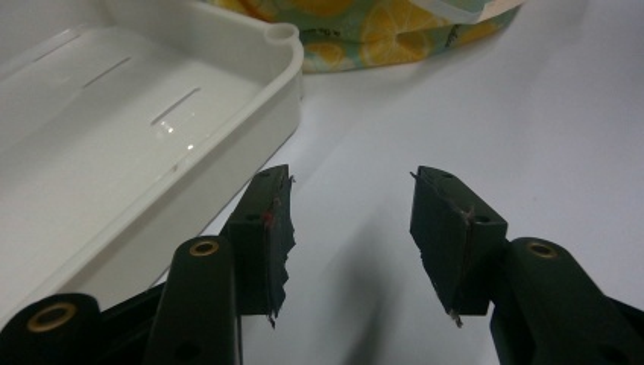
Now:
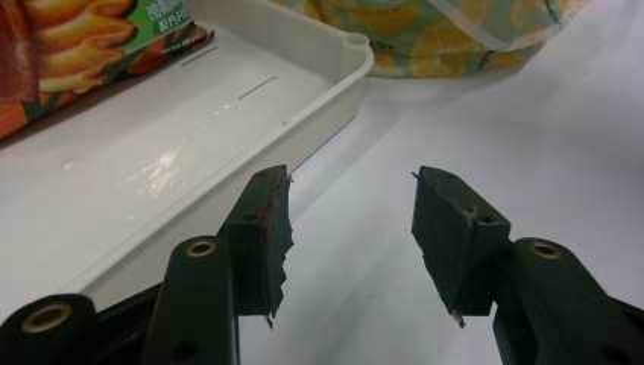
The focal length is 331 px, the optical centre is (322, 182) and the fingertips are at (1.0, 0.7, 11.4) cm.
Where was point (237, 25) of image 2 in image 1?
[151, 28]
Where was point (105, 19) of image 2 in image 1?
out of view
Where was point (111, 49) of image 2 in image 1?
out of view
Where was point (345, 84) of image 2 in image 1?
[275, 88]
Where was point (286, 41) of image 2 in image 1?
[205, 42]
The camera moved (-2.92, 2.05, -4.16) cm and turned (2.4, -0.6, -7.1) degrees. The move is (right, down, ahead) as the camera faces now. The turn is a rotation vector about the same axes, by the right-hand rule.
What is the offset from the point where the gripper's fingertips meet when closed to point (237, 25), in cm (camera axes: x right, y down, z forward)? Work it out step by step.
Same point in image 1: (151, 28)
Lens distortion: small
Without the rotation = (151, 28) rotated by (-2.4, 0.6, 7.1) degrees = (178, 26)
Disparity in x = 178 - 237 = -59 px
Pixels from centre = 178 - 322 = -144 px
Depth = (focal length * move right - pixels from centre * move ahead) / disparity = (331 * (-2.92) - (-144) * (-4.16)) / (-59) = (-966.52 - 599.04) / (-59) = -1565.56 / (-59) = 26.5 cm
Right of the camera ~ -6.8 cm
Down from the camera ~ -12.8 cm
From the fingertips = (right, down, depth) - fingertips = (-6.8, -12.8, 26.5) - (1.0, 0.7, 11.4) = (-7.8, -13.5, 15.1) cm
If I closed now, would that point be between the fingertips? no
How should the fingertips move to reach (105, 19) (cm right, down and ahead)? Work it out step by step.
Same point in image 1: out of view, so can't triangulate
Depth by eye ~ 18.2 cm
Right of the camera ~ -12.1 cm
Down from the camera ~ -9.1 cm
From the fingertips = (right, down, depth) - fingertips = (-12.1, -9.1, 18.2) - (1.0, 0.7, 11.4) = (-13.1, -9.8, 6.8) cm
If I closed now, would that point be between the fingertips? no
